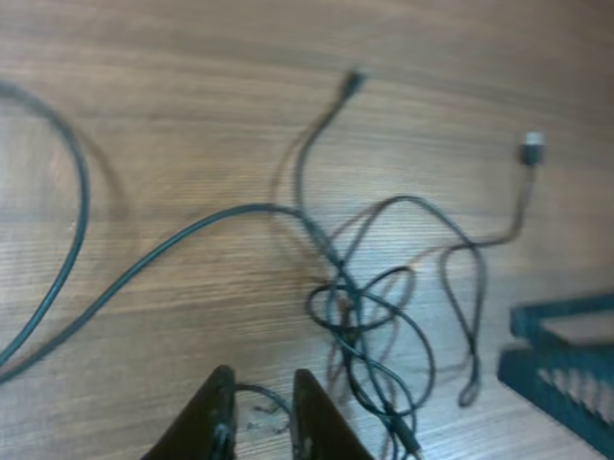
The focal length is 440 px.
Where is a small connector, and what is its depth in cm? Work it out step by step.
Pixel: (534, 138)
Edges: (530, 166), (534, 132)
Size in the image = √((534 − 530)² + (166 − 132)²) = 34 px
Actual size ≈ 3.3 cm
Depth = focal length × actual size ÷ size in the image = 440 × 3.3 ÷ 34 = 42.7 cm
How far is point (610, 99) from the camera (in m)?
0.446
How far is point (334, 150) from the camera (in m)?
0.306
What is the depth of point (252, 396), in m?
0.277
